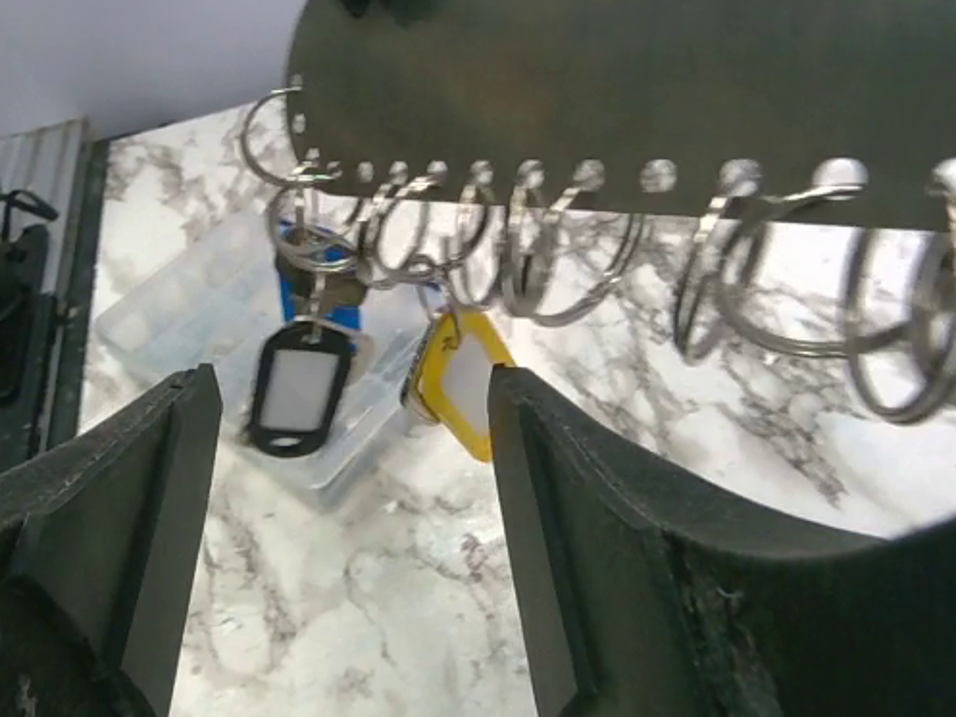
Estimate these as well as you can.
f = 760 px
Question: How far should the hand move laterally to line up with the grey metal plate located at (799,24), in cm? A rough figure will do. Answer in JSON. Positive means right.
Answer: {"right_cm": 5}

